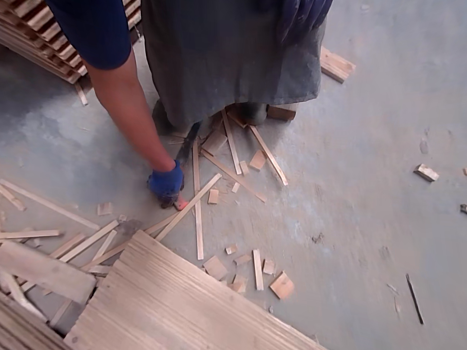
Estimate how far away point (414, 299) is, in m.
0.591
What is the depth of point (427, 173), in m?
0.684
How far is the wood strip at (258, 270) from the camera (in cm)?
60.5
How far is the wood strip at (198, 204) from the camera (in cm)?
67.8
